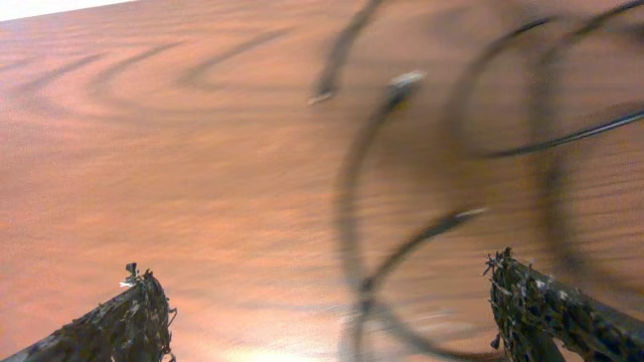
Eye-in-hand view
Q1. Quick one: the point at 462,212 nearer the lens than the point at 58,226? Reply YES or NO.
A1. YES

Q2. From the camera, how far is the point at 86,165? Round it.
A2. Depth: 31 centimetres.

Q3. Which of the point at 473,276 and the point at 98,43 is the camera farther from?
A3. My answer is the point at 98,43.

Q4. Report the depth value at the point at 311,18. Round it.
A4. I'd estimate 29 centimetres.

